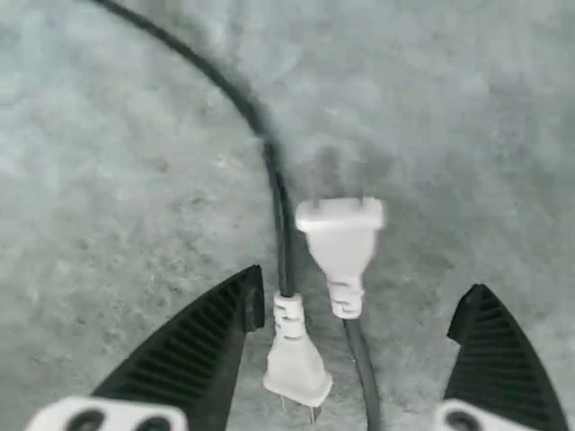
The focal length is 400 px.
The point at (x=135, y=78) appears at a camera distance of 114 mm.
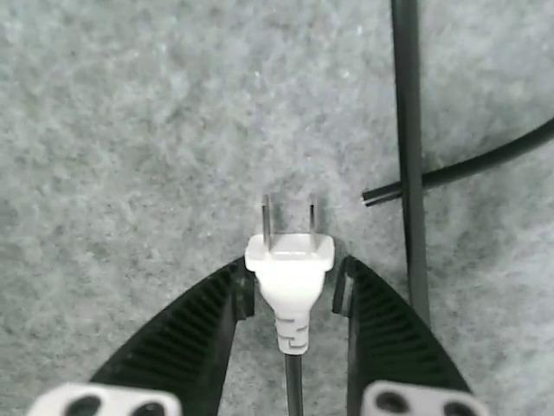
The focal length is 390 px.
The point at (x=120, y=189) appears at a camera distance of 109 mm.
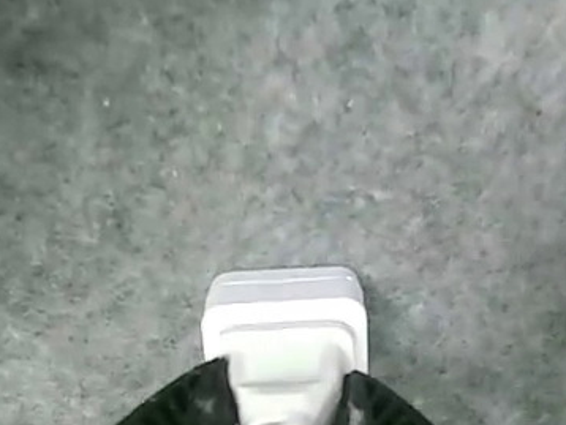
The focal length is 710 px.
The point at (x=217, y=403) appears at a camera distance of 113 mm.
